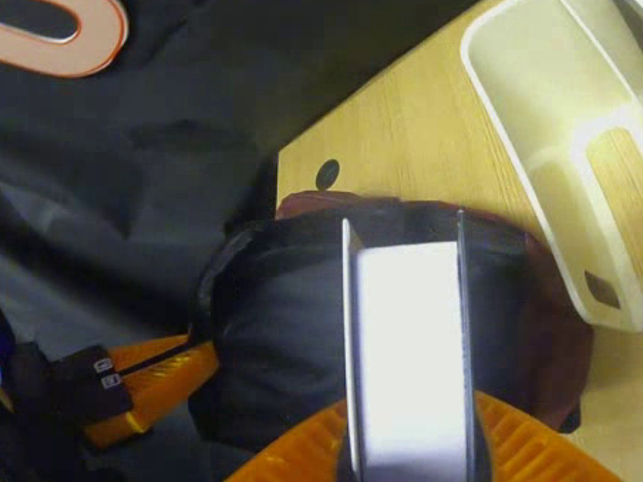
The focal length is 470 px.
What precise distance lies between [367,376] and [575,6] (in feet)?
0.997

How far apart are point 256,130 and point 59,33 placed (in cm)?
38.7

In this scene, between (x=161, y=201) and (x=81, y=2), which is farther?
(x=161, y=201)

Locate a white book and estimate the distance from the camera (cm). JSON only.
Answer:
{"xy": [408, 397], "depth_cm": 11.4}

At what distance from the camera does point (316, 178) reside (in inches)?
29.00

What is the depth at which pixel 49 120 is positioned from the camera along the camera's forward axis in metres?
0.614

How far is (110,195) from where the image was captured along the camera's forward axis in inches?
30.70

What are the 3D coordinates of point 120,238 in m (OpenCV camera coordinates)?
(-0.410, 0.000, 0.874)

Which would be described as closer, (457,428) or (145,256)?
(457,428)

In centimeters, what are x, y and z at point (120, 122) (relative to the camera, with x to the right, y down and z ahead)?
(-32.5, -20.1, 66.0)

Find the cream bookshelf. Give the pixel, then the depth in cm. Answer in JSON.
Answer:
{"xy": [606, 114], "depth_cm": 35.3}

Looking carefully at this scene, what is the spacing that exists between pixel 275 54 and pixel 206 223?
44.1 centimetres

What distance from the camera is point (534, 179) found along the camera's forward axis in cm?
26.6

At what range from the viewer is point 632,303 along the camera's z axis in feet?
1.054

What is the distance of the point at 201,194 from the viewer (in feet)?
2.796

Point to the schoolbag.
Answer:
[280,310]

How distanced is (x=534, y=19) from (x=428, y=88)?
328 mm

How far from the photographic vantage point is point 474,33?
27.8cm

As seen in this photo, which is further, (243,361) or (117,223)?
(117,223)

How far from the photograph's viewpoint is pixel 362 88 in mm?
698
